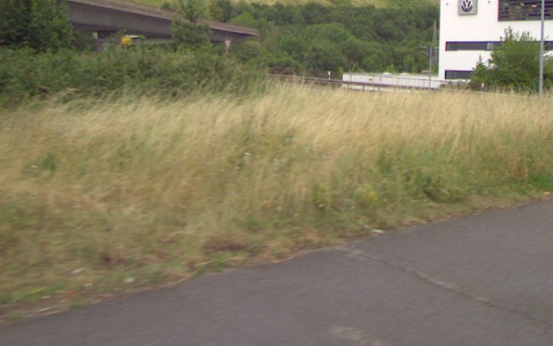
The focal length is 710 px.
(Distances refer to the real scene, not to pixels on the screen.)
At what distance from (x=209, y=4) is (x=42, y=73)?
21209 mm

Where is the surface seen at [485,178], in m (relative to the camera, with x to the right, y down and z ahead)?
(2.33, 0.05, 8.19)

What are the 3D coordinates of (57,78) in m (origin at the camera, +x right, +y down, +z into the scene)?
(-4.77, -1.96, 15.22)

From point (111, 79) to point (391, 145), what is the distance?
8664 millimetres

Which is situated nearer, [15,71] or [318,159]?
[318,159]

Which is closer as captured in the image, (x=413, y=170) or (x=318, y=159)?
(x=318, y=159)

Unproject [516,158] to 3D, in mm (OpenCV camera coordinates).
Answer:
(2851, -184, 8678)

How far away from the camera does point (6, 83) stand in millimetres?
13823

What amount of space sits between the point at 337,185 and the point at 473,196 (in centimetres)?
158

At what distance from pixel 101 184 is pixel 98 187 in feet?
0.41

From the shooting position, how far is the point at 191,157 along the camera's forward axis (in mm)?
7335

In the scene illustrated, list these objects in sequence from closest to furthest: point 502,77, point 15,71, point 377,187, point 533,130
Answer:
point 377,187, point 533,130, point 15,71, point 502,77

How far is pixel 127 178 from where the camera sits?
288 inches

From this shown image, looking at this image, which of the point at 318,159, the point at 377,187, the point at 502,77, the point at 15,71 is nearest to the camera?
the point at 377,187

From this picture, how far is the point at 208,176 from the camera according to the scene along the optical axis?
23.1ft

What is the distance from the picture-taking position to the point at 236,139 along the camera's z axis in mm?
9319

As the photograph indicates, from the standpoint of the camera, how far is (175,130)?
9712 mm

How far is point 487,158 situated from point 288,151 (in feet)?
7.71

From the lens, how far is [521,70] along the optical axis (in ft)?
160

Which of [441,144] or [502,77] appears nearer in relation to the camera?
[441,144]

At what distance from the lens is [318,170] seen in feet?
22.7

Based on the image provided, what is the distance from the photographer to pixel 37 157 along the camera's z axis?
8.34 m

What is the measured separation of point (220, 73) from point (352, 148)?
38.2 ft
